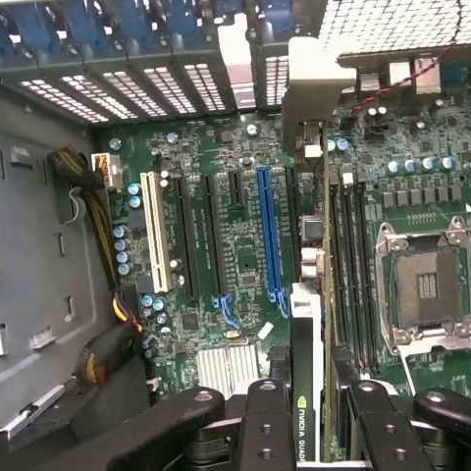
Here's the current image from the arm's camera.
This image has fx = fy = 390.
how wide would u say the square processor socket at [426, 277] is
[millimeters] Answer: Roughly 52 mm.
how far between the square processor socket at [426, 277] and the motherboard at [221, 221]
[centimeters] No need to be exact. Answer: I'd say 16 cm.
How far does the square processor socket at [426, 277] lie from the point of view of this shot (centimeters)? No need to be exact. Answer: I'd estimate 30 cm.
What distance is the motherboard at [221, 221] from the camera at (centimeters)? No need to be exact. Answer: I'd estimate 29 cm.
